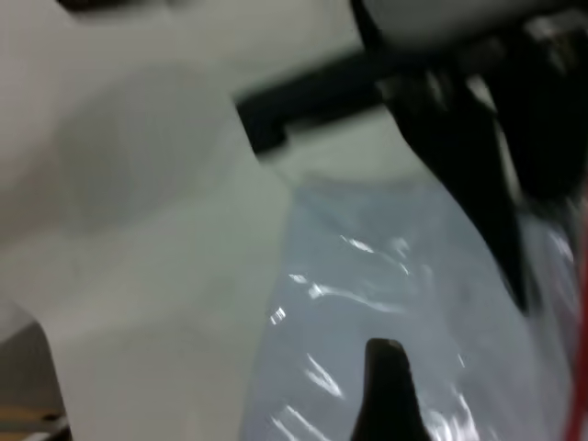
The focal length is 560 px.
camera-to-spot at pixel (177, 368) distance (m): 0.34
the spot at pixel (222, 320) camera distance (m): 0.33
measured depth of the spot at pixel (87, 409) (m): 0.35
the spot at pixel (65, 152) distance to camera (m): 0.43
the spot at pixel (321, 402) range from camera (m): 0.30
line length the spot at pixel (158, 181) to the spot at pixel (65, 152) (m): 0.09
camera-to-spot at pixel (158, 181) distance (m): 0.39
